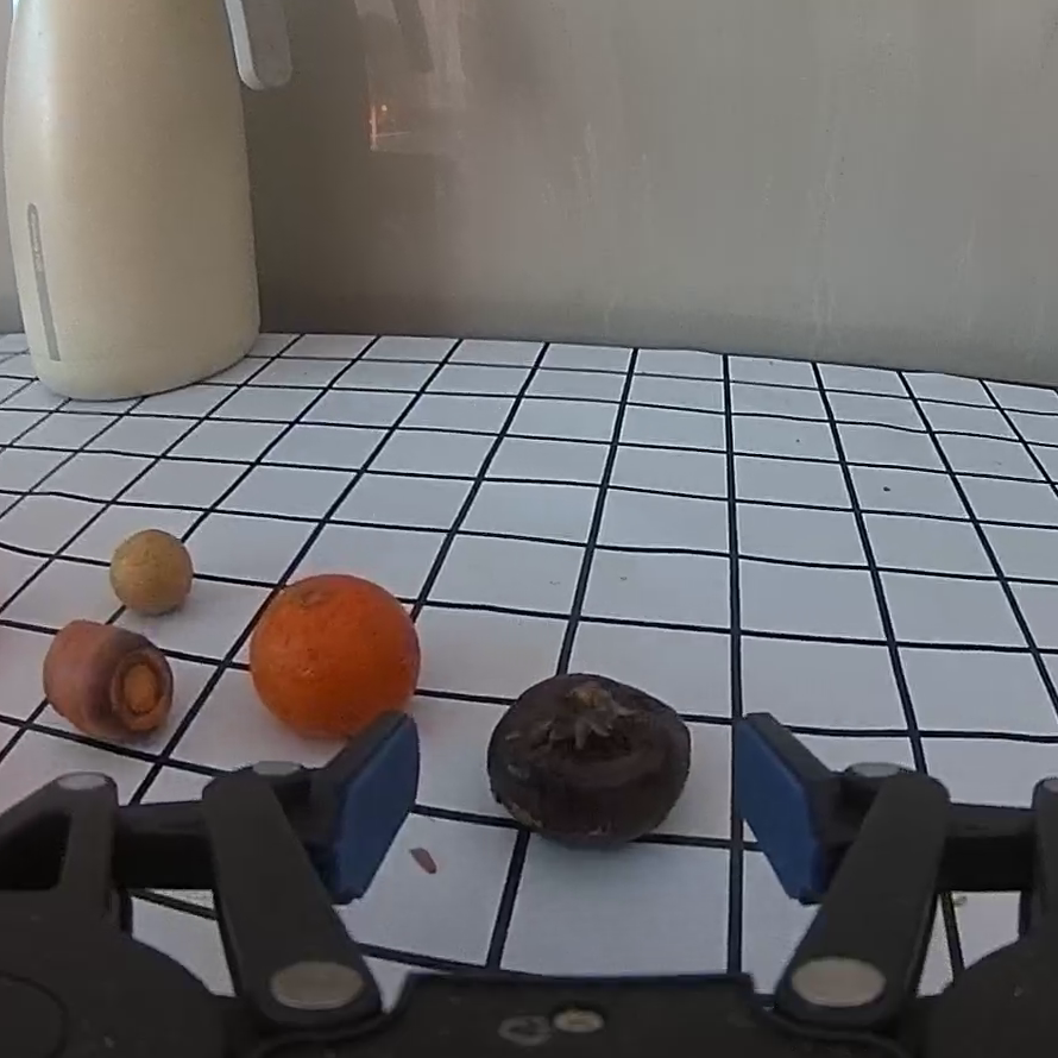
Input: need width of the dark mangosteen
Output: 4.3cm
Input: Work out how far the brown fruit at (102, 678) is from the camera's viewpoint.
Output: 19.4cm
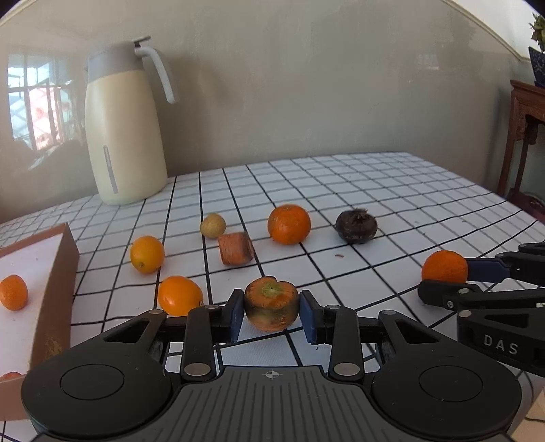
Input: need width of the small orange at (288, 226)
Output: 4.2cm
Input: Work out how far the small orange at (288, 226) is from the camera's viewpoint.
Output: 24.1cm
